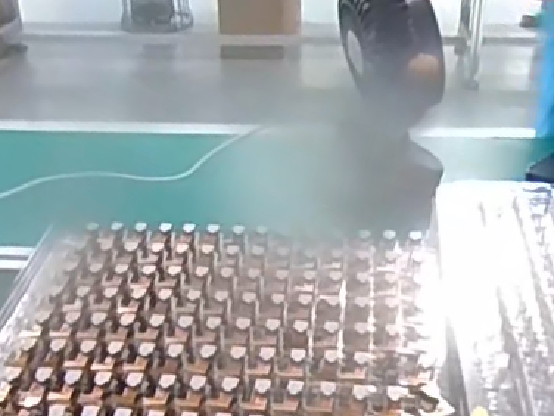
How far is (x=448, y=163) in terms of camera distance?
99.5 centimetres

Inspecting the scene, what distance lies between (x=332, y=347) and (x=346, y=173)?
446 mm

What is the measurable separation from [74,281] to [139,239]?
63mm

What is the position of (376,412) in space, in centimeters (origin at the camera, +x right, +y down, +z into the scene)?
(5.2, 10.7, 42.2)

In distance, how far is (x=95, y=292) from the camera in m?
0.522

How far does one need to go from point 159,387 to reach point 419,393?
14.1 cm

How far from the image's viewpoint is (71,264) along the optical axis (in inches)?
21.76

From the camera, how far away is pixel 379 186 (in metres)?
0.889

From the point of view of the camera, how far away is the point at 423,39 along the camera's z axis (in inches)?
30.88

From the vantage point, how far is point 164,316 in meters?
0.500

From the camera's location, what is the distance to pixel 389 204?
0.891 meters

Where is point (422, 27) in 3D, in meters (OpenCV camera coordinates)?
(0.136, -0.168, 0.782)

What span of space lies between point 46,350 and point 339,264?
0.196m

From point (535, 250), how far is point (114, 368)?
1.026 ft

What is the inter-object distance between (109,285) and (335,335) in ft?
0.506

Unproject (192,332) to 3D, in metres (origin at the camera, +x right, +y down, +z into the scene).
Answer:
(-0.051, 0.075, 0.485)

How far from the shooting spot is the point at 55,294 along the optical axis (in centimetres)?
52.2

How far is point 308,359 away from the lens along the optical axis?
45.8 centimetres
